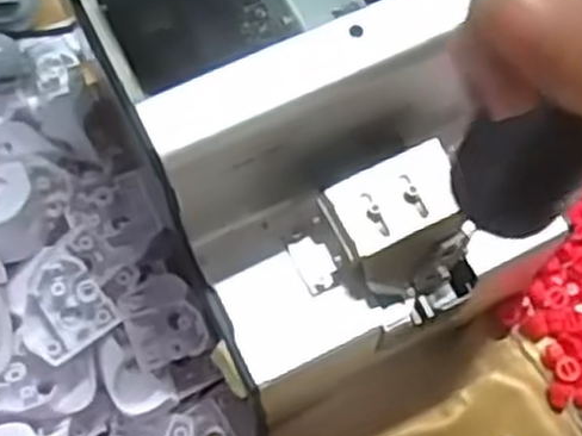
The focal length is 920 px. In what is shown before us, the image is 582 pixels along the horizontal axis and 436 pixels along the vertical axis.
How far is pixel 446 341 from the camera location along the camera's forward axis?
0.381m

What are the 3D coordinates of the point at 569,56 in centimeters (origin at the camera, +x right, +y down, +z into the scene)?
(4.9, -2.9, 16.0)

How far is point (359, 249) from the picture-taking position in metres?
0.296

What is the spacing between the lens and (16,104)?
1.349 feet

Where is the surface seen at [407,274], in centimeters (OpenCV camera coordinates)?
(4.0, 1.9, 31.4)

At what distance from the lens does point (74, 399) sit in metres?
0.339

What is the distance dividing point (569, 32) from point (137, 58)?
230 mm

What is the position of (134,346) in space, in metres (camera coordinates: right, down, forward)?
(-0.058, 0.047, 0.348)

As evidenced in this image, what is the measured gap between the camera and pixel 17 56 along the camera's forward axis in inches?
16.00

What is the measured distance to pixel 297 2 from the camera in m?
0.298

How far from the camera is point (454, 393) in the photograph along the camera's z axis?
37.2 centimetres

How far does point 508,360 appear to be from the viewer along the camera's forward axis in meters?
0.381

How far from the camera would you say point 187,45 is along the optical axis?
15.18 inches
